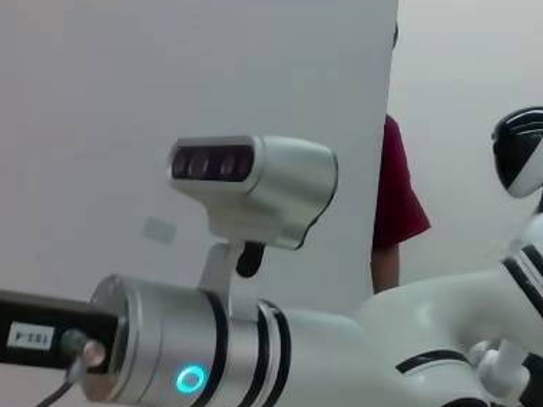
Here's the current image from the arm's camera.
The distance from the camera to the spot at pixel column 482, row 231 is 2.34 metres.
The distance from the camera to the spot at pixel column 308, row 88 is 0.85 metres.
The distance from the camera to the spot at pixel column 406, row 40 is 2.40 metres.
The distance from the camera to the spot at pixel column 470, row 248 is 2.33 metres.
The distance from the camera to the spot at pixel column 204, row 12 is 0.86 metres.
